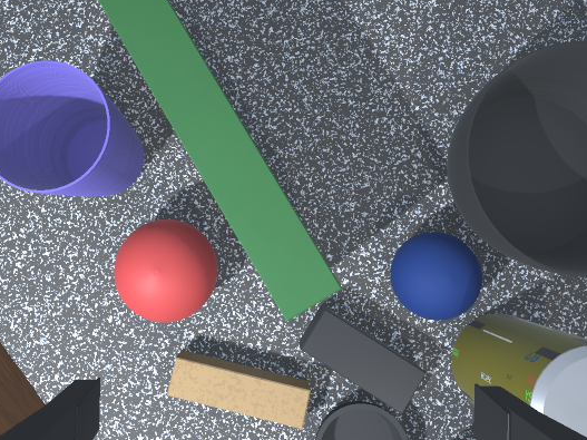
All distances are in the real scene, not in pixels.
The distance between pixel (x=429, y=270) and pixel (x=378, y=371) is 7.7 centimetres.
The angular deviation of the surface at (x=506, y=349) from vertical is 0°.
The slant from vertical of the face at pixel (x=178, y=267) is 66°.
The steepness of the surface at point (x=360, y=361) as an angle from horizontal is 0°.
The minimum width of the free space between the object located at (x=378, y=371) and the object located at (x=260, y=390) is 1.9 centimetres.
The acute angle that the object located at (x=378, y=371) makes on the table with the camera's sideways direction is 32°.
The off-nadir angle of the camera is 3°.
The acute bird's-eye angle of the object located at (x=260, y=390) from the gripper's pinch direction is 12°.
